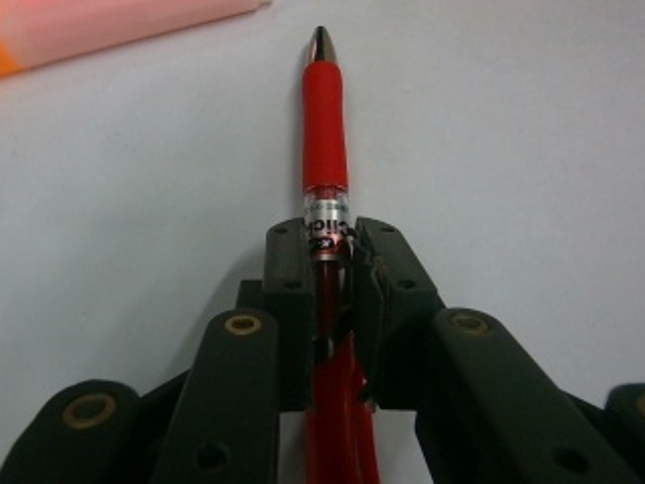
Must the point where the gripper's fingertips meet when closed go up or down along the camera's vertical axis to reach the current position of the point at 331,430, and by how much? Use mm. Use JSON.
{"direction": "down", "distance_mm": 28}

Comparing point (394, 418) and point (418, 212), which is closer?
point (394, 418)

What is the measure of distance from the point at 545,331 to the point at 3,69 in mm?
164

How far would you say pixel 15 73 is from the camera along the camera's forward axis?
0.408 feet

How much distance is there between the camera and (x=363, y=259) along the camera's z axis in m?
0.085

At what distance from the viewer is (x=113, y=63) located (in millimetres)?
128

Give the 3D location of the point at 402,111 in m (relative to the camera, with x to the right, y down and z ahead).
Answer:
(0.023, -0.038, 0.130)

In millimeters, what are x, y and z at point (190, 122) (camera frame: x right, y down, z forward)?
(-38, -35, 124)

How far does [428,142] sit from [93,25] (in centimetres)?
10.2

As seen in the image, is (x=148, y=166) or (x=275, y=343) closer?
(x=275, y=343)

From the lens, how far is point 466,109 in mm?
132

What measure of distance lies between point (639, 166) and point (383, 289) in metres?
0.101

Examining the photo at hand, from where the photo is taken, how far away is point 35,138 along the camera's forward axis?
4.67 inches

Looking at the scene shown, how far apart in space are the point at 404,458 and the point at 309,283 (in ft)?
0.164

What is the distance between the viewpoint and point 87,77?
0.126 m

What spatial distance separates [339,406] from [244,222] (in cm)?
5.4

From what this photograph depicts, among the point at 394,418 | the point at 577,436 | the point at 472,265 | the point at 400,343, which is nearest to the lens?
the point at 577,436

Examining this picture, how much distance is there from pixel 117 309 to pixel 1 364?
0.030 metres

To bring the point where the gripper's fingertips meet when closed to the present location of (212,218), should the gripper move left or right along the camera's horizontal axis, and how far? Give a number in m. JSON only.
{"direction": "left", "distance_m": 0.030}

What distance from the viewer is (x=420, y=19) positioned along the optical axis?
0.142 meters

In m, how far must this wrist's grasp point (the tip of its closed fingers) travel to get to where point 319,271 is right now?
0.023

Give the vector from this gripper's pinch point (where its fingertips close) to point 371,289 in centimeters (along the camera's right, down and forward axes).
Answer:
(0.8, 0.1, -3.6)

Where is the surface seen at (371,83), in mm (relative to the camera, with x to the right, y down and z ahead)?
(15, -48, 133)

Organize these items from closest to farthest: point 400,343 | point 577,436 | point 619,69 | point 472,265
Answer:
point 577,436
point 400,343
point 472,265
point 619,69

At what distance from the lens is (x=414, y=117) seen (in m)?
0.130

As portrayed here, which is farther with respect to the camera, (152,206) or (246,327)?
(152,206)

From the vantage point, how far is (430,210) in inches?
4.75
